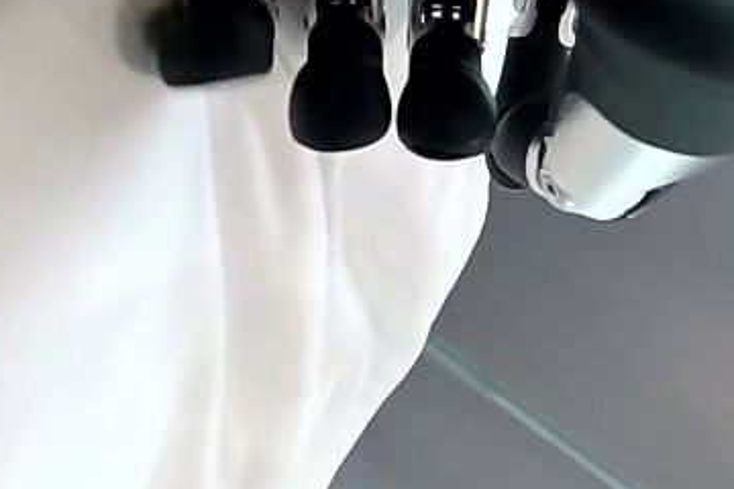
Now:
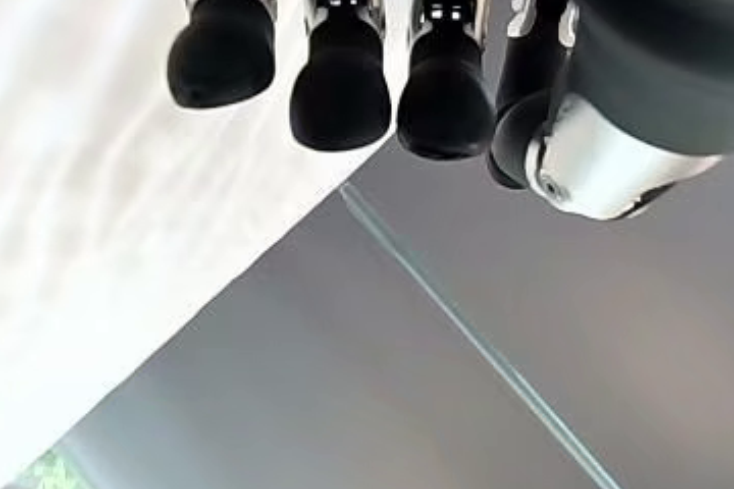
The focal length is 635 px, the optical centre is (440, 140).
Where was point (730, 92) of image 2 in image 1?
on the gripper
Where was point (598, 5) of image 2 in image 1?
on the gripper
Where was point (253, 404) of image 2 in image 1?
out of view
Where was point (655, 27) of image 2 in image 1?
on the gripper
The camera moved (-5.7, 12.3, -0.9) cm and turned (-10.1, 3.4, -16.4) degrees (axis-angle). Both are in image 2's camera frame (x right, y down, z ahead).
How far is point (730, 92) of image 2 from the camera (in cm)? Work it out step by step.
In image 1: it moves with the camera, so can't triangulate
Estimated depth ≈ 7.8 cm
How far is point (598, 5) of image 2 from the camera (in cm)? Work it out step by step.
In image 1: it moves with the camera, so can't triangulate
Estimated depth ≈ 7.7 cm
